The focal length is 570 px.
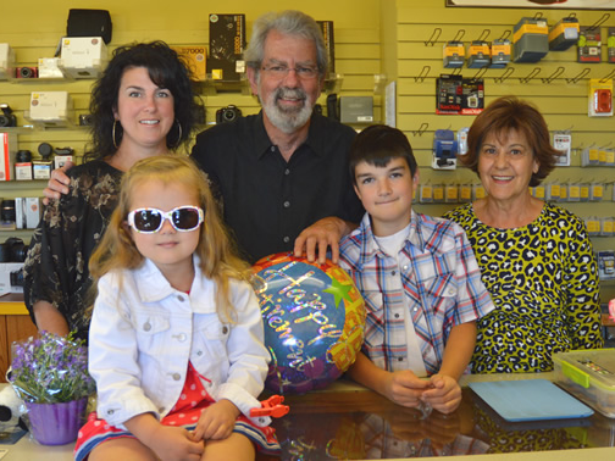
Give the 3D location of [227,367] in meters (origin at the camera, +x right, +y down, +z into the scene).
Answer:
(-0.21, 0.35, 1.44)

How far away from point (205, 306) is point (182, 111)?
1.01 meters

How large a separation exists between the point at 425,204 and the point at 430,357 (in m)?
2.46

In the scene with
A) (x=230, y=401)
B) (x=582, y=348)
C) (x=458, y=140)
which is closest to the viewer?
(x=230, y=401)

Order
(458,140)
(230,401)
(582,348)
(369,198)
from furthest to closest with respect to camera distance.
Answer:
(458,140) → (582,348) → (369,198) → (230,401)

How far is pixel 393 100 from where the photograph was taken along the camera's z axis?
4.18 meters

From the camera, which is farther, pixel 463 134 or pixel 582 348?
pixel 463 134

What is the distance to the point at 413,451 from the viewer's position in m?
1.33

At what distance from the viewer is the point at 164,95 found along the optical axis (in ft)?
6.64

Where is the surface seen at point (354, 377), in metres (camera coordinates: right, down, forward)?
(0.14, 0.46, 1.76)

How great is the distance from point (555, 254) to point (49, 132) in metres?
3.79

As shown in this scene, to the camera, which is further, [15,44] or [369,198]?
[15,44]

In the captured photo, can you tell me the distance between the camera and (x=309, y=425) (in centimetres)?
145

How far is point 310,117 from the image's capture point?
2629mm

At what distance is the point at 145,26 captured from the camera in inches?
175

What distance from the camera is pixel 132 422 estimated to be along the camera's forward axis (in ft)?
4.08

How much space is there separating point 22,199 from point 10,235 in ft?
1.29

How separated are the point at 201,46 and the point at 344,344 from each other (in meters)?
3.43

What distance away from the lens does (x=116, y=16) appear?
4406mm

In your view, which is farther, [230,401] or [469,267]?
[469,267]

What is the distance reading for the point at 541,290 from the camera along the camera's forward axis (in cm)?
222

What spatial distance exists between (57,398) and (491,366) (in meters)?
1.50

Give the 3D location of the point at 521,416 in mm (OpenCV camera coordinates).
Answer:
(554, 482, 1495)
